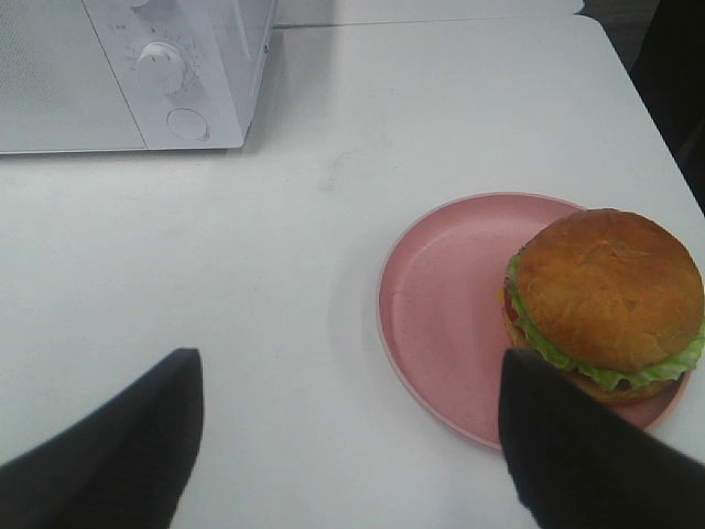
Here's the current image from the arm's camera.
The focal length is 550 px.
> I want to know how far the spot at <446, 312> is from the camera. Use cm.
roughly 40.9cm
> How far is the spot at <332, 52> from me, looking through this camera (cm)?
roughly 65.8cm
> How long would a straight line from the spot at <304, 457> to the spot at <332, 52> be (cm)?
roughly 47.7cm
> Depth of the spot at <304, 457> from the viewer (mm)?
roughly 349mm
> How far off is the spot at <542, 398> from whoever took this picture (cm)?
roughly 9.9cm
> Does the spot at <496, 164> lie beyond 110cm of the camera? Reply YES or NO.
NO
